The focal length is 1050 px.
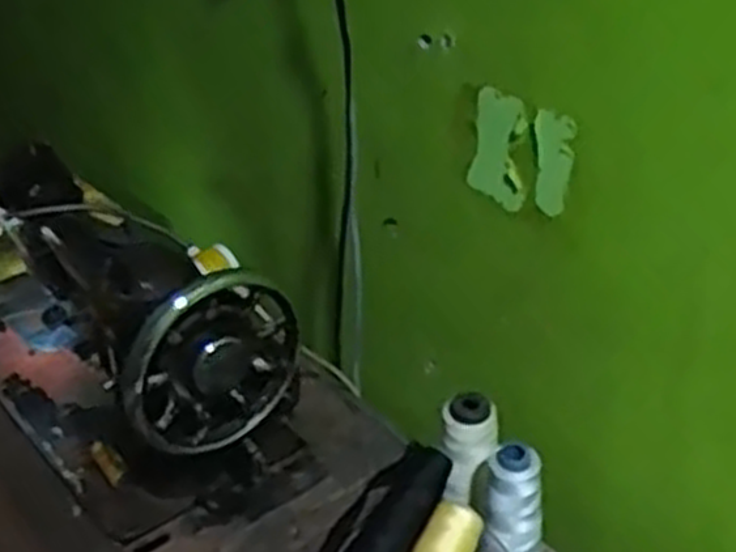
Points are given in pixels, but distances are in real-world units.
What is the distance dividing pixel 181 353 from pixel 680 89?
1.188 feet

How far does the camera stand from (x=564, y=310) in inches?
30.50

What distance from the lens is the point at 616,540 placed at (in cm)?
80.7

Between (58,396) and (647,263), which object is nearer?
(647,263)

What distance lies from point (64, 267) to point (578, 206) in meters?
0.47

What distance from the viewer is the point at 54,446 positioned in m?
0.88

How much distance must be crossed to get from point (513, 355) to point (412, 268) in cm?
13.0

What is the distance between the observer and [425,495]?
2.439 feet

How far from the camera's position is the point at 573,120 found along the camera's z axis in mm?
685

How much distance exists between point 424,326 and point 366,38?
261mm

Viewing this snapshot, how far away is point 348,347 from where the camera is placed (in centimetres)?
96.6

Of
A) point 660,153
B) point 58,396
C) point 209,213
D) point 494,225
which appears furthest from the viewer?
point 209,213

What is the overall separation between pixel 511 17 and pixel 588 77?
0.07m

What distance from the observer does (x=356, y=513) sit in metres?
0.80

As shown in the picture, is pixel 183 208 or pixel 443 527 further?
pixel 183 208

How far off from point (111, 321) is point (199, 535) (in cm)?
17.7

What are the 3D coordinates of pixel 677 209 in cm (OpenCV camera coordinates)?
(19.0, -4.1, 64.7)

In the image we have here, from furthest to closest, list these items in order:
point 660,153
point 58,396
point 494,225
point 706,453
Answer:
point 58,396 > point 494,225 > point 706,453 > point 660,153

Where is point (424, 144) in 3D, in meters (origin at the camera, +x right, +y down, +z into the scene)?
(0.044, -0.104, 0.826)

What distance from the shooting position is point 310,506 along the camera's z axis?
824 millimetres

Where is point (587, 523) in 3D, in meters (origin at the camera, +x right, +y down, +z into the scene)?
(0.171, 0.193, 0.828)

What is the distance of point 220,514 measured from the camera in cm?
81.2

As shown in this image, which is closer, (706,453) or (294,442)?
(706,453)
